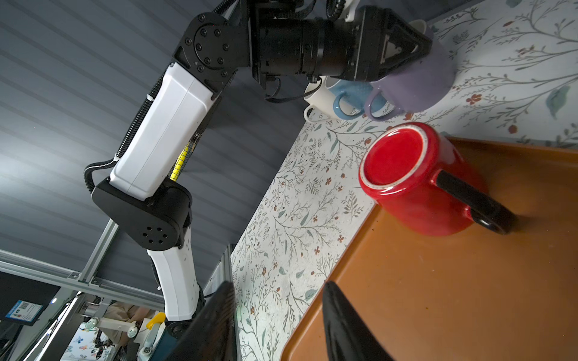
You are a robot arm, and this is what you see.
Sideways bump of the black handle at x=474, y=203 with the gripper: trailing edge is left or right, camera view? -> left
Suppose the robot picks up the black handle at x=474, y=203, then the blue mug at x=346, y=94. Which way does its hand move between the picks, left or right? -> left
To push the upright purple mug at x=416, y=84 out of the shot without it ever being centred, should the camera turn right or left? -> left
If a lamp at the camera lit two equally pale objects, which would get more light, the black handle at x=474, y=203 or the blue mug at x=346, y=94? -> the black handle
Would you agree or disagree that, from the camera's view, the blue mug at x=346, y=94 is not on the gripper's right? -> disagree
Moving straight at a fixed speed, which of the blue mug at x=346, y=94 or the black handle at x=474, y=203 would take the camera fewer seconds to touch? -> the black handle
